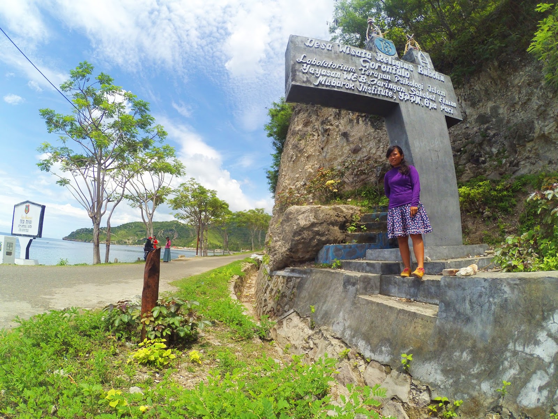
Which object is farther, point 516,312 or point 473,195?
point 473,195

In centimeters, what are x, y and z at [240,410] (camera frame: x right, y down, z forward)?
(-27, 141, 208)

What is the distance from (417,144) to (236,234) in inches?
2819

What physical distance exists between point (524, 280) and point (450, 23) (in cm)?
1104

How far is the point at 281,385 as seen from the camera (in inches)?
102

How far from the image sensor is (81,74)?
49.4 ft

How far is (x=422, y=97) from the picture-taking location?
5.45 m

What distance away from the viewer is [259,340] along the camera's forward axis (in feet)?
14.4

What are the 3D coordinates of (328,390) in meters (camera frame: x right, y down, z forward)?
(0.47, 1.71, 2.80)

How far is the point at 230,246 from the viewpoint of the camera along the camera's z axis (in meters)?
66.1

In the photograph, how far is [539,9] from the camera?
6242 mm

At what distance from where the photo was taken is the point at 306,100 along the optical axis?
5.31 meters

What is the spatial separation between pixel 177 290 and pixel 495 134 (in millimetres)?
9058

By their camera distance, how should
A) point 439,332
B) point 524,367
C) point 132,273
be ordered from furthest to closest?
point 132,273 > point 439,332 > point 524,367

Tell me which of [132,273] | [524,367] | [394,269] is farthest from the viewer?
[132,273]

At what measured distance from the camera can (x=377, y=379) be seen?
288cm

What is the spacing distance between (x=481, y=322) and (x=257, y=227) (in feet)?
134

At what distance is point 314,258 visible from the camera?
219 inches

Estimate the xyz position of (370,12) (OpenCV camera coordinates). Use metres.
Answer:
(3.95, -8.50, 12.77)

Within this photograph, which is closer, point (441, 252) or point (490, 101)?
point (441, 252)

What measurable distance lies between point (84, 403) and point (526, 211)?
741cm

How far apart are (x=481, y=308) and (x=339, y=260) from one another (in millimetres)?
2659
